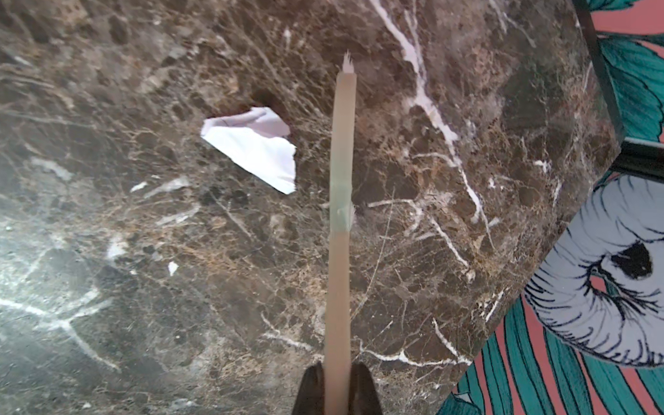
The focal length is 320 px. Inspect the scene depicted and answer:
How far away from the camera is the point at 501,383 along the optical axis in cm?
42.5

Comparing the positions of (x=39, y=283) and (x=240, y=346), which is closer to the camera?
(x=39, y=283)

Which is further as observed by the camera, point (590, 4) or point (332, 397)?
point (590, 4)

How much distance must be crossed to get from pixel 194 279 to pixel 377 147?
14.4 cm

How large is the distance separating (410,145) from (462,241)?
11.8 centimetres

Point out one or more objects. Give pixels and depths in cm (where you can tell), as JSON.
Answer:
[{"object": "white scrap", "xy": [255, 145], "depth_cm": 17.9}, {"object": "small brush", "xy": [341, 200]}]

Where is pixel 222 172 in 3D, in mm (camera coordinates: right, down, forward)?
(-63, -19, 186)

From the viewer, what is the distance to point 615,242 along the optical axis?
40.4cm

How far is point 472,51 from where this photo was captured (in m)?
0.233

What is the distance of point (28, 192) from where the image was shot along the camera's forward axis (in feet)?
0.492

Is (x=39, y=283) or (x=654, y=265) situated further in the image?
(x=654, y=265)

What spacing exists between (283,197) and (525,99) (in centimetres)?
22.3

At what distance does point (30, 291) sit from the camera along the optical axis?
6.45 inches

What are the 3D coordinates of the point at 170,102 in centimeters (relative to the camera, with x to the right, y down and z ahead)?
(-8.2, -5.0, 16.3)

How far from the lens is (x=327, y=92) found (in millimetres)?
197

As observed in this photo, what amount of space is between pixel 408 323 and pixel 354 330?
0.063m

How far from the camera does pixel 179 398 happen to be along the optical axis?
0.226 metres

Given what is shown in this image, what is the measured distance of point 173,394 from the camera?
0.222 m
